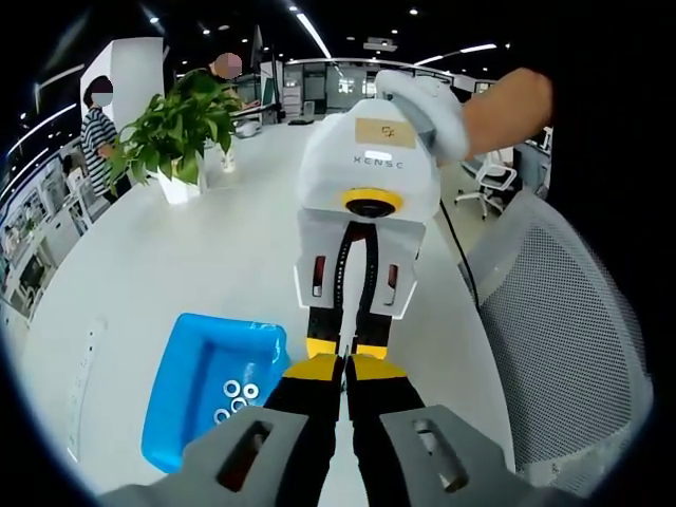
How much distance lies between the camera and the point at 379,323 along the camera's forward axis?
140 mm

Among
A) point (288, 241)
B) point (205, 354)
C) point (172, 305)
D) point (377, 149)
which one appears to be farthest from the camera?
point (288, 241)

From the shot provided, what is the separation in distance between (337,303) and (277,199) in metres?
0.386

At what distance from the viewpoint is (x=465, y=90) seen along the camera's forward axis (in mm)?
3054

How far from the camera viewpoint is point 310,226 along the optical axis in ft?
0.471

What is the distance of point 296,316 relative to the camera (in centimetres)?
25.2

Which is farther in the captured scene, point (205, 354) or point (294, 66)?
point (294, 66)

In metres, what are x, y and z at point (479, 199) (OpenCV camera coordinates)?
(1.387, -0.560, 1.891)

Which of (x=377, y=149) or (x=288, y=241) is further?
(x=288, y=241)

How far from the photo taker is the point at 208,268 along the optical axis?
0.305 m

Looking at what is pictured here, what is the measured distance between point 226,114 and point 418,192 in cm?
50.6

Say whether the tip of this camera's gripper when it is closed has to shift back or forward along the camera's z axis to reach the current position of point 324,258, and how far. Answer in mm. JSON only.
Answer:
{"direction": "forward", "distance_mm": 30}

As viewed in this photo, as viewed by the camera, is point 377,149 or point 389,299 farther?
point 389,299

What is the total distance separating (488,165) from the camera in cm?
143.5

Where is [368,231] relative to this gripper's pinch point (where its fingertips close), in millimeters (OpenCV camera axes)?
(14, -74, 34)

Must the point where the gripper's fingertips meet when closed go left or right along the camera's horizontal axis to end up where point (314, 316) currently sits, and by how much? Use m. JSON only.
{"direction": "left", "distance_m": 0.021}

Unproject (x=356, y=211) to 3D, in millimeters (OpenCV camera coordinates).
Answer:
(7, -20, 100)

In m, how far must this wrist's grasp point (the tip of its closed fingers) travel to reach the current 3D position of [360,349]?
0.024

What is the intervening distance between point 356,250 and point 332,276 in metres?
0.197

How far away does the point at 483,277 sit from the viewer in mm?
284

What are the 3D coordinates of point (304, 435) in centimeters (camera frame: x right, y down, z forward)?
(-1.0, 4.9, 4.5)

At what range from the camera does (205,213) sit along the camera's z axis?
43.3 centimetres

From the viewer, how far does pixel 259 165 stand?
2.163 ft

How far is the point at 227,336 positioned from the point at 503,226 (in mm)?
367

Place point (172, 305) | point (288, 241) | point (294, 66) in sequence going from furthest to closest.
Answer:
point (294, 66)
point (288, 241)
point (172, 305)

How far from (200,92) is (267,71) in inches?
55.98

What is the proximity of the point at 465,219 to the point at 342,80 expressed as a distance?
4.579 metres
